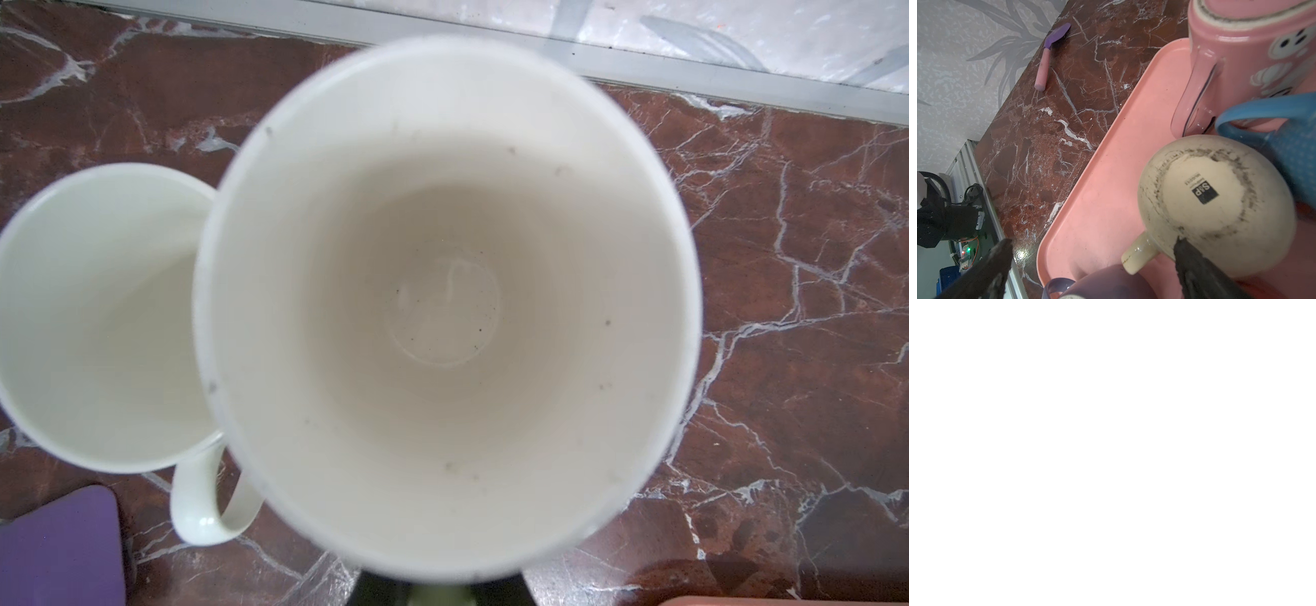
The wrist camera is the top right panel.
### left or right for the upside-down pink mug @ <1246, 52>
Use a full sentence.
To bring the tool in line with the upside-down pink mug @ <1246, 52>, nudge it right.

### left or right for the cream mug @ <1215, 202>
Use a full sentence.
To bring the tool in line with the cream mug @ <1215, 202>, nudge it right.

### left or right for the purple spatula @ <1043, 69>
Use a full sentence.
To bring the tool in line with the purple spatula @ <1043, 69>, nudge it left.

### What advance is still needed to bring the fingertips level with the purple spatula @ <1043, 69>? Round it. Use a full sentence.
The along-axis distance from the fingertips to the purple spatula @ <1043, 69> works out to 39 centimetres.

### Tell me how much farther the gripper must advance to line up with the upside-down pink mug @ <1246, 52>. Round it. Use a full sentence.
In the gripper's forward direction, the gap from the tips to the upside-down pink mug @ <1246, 52> measures 6 centimetres.

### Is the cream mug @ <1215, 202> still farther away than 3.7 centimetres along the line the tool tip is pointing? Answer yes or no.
no

